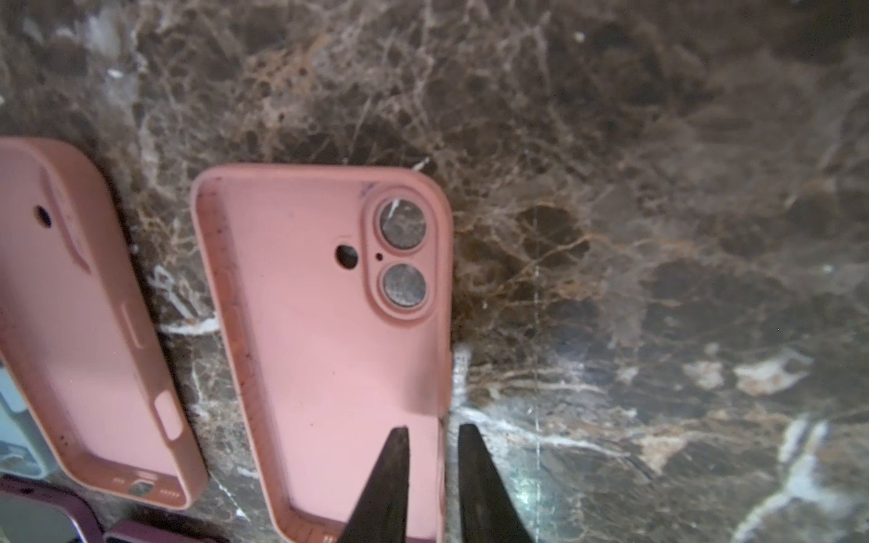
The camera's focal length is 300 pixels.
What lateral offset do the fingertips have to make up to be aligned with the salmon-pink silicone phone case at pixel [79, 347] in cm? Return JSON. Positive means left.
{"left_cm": 14.9}
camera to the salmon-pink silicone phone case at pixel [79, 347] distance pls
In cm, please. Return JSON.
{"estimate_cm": 12.9}
